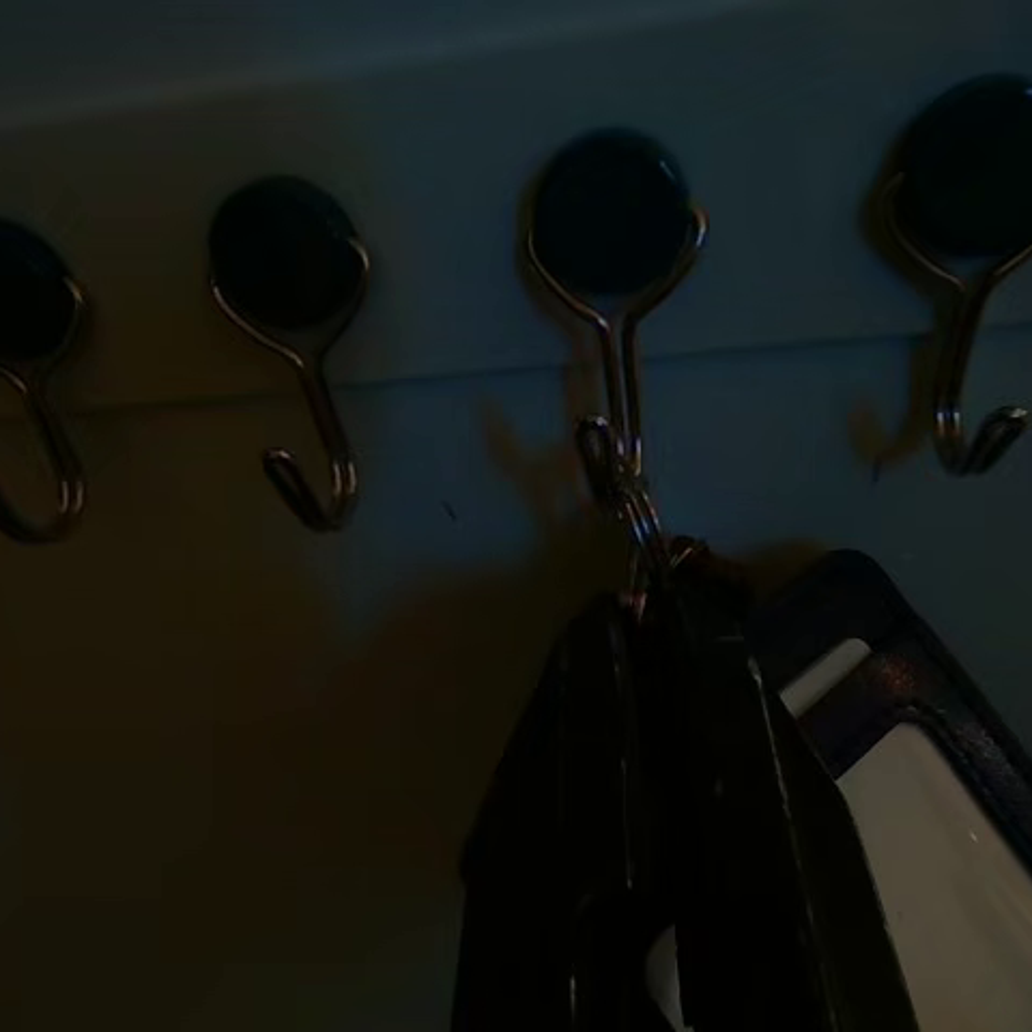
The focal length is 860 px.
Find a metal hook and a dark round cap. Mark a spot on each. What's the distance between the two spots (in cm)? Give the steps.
Metal hook: pixel (330, 514), depth ≈ 12.1 cm
Dark round cap: pixel (287, 267), depth ≈ 10.3 cm
Offset in the image plane ≈ 3.0 cm
Depth offset = 12.1 - 10.3 = 1.8 cm
Total distance = √(offset in the image plane² + depth offset²) = √(3.0² + 1.8²) = 3.5 cm
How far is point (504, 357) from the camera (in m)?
0.110
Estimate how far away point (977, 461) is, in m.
0.111
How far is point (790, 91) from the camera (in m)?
0.093
